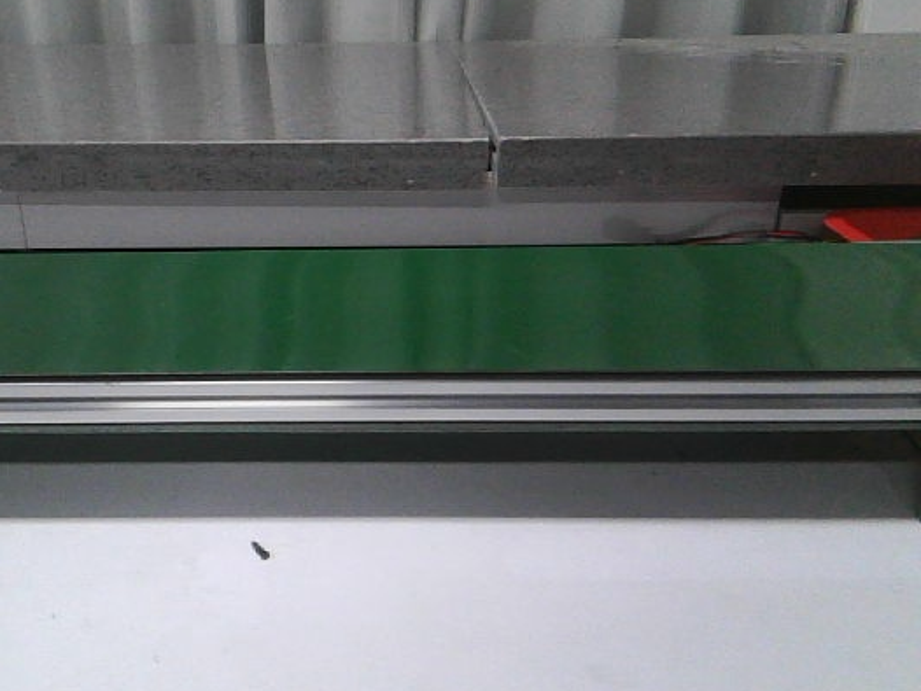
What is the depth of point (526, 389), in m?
0.36
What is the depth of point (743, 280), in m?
0.44
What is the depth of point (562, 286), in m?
0.44
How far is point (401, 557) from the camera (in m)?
0.36
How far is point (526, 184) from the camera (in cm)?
65.9
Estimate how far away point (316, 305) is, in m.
0.43
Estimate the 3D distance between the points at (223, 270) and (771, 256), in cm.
29.8
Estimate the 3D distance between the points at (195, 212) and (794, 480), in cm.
46.9
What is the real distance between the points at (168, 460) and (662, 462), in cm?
24.0
